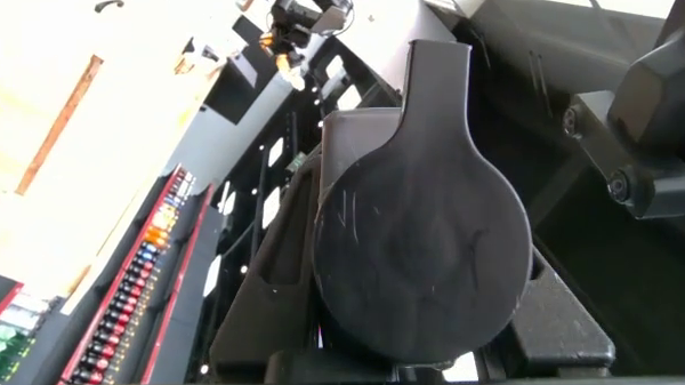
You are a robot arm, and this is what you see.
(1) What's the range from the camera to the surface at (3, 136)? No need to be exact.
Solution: 617 mm
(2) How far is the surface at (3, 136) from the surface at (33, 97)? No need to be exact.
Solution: 91 mm
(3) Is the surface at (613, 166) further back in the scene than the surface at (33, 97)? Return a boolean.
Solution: false
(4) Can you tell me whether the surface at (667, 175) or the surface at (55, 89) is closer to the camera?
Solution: the surface at (667, 175)
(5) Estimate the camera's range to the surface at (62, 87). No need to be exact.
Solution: 593 mm
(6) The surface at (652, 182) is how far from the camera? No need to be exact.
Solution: 193 mm
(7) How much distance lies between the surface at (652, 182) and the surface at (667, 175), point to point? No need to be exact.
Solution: 10 mm
